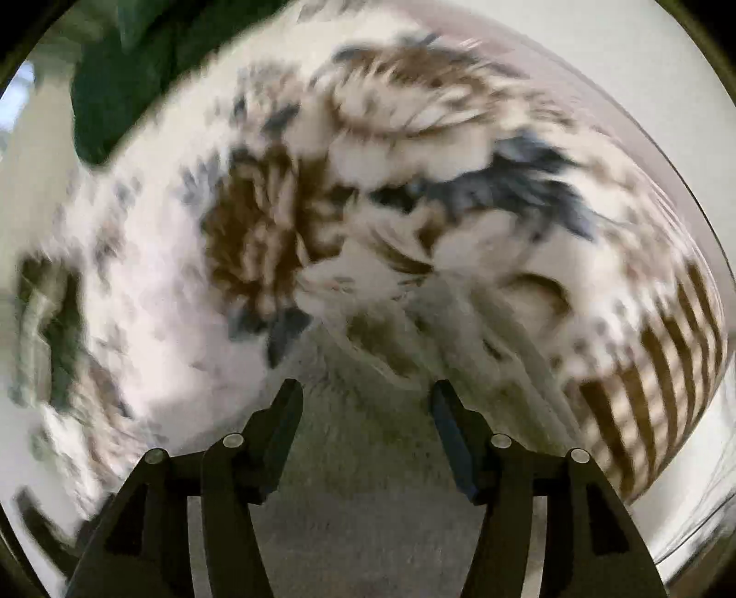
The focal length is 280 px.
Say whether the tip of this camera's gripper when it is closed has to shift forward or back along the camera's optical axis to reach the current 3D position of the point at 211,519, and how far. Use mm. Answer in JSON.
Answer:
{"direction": "back", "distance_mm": 86}

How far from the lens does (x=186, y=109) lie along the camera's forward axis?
214mm

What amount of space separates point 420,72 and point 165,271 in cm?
25.8

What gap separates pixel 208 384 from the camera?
17.8 cm

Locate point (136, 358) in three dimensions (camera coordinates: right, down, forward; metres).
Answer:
(-0.212, 0.041, 0.201)

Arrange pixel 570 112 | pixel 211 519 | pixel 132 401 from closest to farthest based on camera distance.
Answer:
pixel 211 519 → pixel 570 112 → pixel 132 401

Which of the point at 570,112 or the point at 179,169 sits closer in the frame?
the point at 570,112

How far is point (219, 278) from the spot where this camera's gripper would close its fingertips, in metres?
0.132

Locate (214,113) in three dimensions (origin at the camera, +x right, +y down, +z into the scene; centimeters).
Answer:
(-15.3, -20.4, 20.8)

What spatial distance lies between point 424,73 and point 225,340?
24.3 cm

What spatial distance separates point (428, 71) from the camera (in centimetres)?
15.4

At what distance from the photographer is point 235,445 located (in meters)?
0.069

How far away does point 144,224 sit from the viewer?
0.684 ft

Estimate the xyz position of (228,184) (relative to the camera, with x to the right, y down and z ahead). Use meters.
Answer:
(-0.106, -0.101, 0.190)

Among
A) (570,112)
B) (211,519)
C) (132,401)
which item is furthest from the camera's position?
(132,401)

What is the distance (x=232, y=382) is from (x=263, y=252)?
0.088 m

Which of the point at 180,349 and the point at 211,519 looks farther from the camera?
the point at 180,349

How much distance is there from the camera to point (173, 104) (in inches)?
8.41

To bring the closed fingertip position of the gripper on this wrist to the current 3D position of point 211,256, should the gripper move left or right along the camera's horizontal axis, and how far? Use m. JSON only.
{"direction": "left", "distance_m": 0.113}

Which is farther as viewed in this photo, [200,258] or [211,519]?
[200,258]

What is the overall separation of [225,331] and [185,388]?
0.206ft

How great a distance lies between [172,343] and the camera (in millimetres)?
190

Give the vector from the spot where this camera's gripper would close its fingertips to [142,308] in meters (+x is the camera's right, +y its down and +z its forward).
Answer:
(-0.201, -0.042, 0.073)

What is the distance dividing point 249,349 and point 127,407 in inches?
7.10

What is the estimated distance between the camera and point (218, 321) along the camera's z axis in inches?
7.08

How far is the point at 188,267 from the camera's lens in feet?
0.625

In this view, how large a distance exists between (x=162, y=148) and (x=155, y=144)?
22 millimetres
